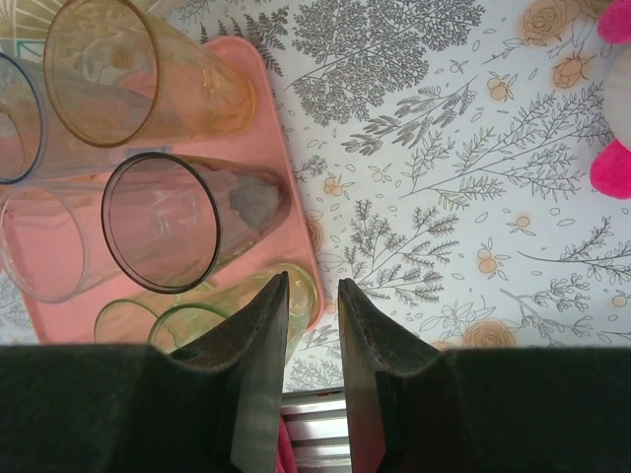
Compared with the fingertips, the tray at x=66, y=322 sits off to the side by 30.2cm left.
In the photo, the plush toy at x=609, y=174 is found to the right of the gripper.
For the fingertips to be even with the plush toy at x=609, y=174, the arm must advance 10.6cm.
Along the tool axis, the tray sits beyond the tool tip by 13.6cm.
